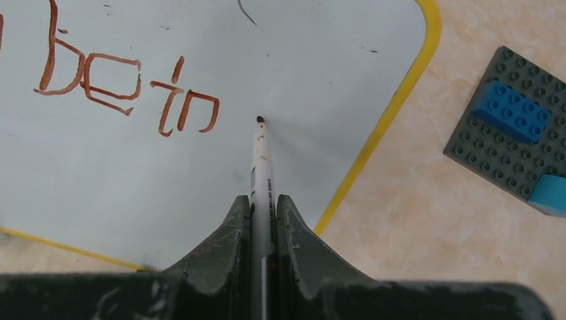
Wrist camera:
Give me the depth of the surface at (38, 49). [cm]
17.6 centimetres

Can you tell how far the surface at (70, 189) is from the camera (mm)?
250 millimetres

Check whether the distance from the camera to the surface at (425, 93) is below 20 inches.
yep

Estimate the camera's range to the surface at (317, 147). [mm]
195 millimetres

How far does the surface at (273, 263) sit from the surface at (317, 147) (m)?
0.105 metres

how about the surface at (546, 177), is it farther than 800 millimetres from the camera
nope

